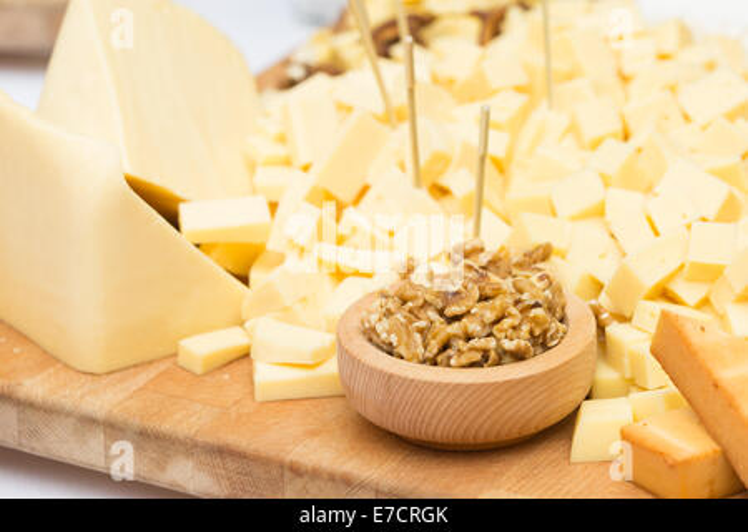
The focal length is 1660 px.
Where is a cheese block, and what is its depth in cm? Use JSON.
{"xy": [679, 458], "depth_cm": 63.1}
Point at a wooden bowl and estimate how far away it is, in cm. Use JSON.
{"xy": [467, 388], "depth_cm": 65.0}
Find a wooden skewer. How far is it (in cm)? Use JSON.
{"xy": [413, 112], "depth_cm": 79.4}
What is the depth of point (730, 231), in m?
0.737
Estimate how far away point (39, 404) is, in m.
0.731
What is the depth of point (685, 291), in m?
0.733
